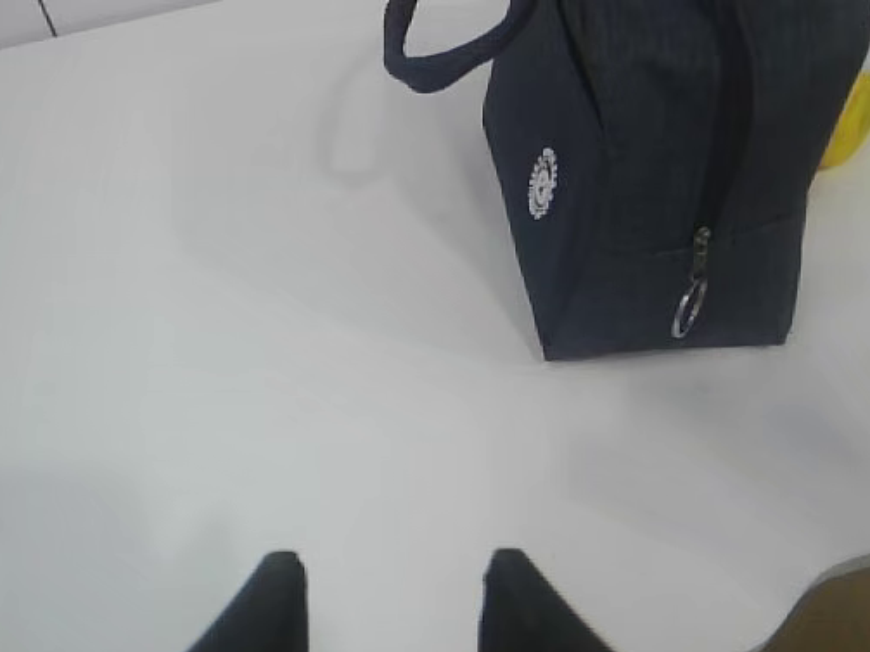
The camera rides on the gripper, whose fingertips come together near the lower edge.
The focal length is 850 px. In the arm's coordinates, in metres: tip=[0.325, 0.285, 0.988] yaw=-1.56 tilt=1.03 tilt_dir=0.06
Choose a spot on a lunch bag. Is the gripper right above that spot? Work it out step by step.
Lunch bag: at (652, 158)
Where the gripper would land: below the picture
Error right in the picture ~ 0.103 m
Error up in the picture ~ 0.249 m
Picture right, in the arm's axes = (cos(yaw), sin(yaw)) = (cos(-1.56), sin(-1.56)) = (0.011, -1.000)
Picture up, in the arm's axes = (-sin(yaw), cos(yaw)) = (1.000, 0.011)
Move = error right * picture right + error up * picture up = 0.103 * (0.011, -1.000) + 0.249 * (1.000, 0.011) = (0.250, -0.100) m
Target = tip + move = (0.325, 0.285) + (0.250, -0.100) = (0.575, 0.185) m
Distance to move = sqrt(0.250**2 + (-0.100)**2) = 0.269 m
Lined up (within 0.02 m)? 0.269 >= 0.02, so no
